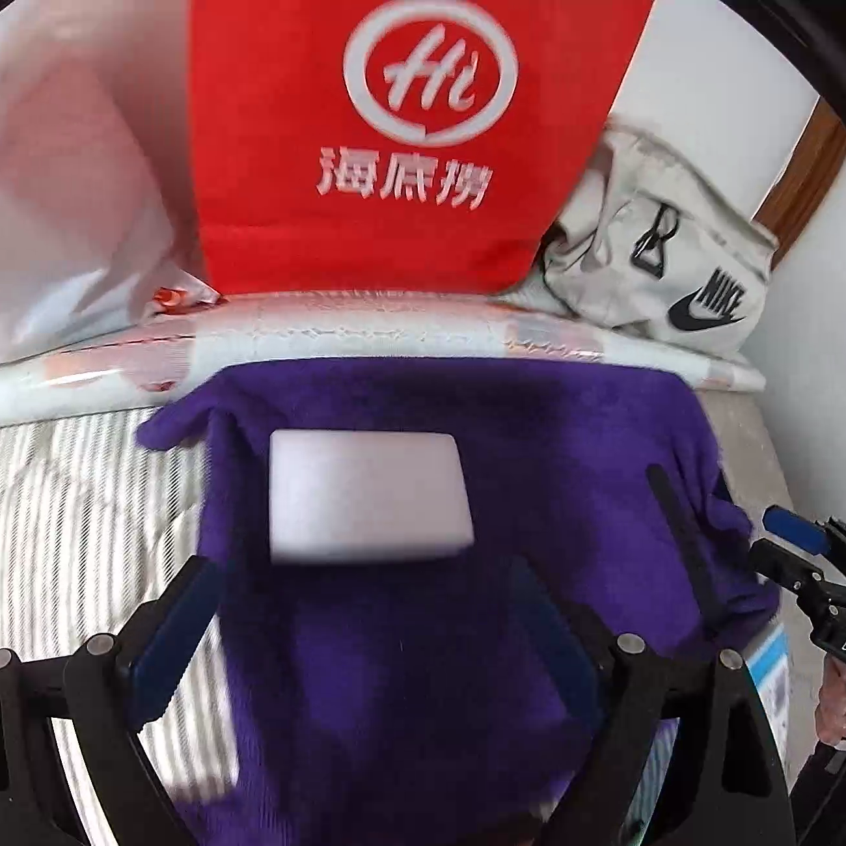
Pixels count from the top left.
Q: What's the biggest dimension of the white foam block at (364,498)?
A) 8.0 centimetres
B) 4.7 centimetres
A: A)
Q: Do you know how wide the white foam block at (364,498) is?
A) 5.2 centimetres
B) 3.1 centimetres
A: A)
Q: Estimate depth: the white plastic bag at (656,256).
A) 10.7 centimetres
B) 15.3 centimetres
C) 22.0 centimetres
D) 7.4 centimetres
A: C)
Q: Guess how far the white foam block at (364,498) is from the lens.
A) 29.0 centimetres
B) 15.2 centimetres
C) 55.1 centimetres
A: B)
